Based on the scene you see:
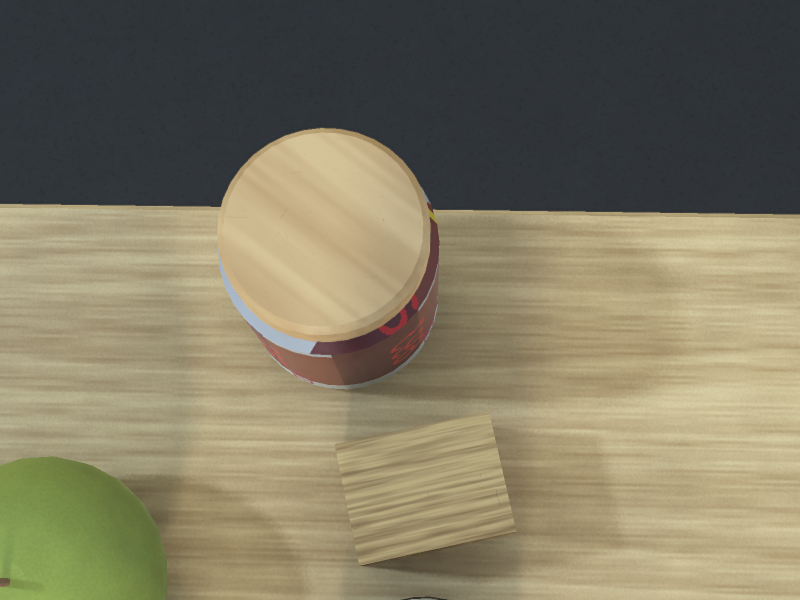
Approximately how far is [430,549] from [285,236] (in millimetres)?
107

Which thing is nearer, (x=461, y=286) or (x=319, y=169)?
(x=319, y=169)

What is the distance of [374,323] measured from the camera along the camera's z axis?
0.362m

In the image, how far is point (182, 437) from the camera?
0.450 metres

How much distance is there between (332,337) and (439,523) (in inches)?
2.91

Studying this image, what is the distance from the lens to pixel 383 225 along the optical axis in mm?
363

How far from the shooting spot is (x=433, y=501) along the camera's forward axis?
40.1 centimetres

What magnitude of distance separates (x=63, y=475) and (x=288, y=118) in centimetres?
74.6

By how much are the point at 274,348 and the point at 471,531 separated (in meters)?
0.081

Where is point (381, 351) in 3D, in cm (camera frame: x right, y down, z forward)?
(-0.5, 1.5, 39.3)

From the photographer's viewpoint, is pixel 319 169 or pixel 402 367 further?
pixel 402 367

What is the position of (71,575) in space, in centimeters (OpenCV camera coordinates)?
(-9.3, 7.8, 37.5)

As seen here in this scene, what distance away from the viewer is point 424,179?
109.7 cm

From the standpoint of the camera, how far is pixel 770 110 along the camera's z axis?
1103mm

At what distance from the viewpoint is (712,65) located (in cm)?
111.2

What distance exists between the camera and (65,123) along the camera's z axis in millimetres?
1114

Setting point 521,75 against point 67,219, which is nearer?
point 67,219

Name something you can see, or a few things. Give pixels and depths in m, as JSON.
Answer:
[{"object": "jar", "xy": [331, 256], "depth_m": 0.362}]
